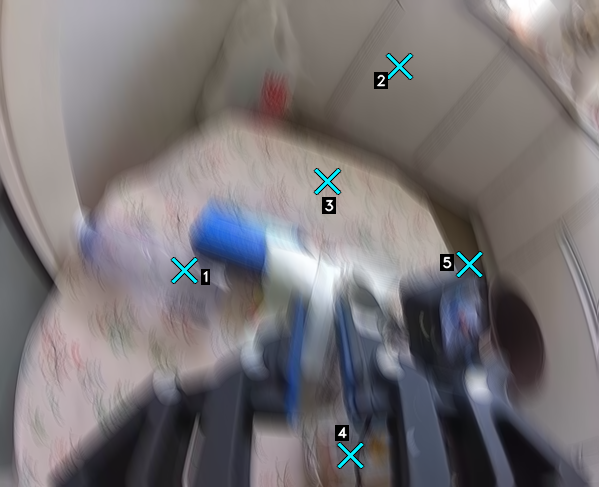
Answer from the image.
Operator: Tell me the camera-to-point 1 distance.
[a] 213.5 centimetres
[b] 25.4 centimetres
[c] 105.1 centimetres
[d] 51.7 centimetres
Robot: b
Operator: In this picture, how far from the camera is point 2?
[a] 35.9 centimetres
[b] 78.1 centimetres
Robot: b
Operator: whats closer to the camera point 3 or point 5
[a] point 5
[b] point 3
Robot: b
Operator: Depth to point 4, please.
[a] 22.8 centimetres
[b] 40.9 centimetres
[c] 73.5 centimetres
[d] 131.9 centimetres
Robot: a
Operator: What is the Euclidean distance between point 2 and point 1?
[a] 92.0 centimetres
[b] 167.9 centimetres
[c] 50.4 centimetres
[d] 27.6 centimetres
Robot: a
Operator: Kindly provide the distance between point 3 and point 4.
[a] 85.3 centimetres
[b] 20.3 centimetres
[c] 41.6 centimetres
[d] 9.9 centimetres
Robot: c
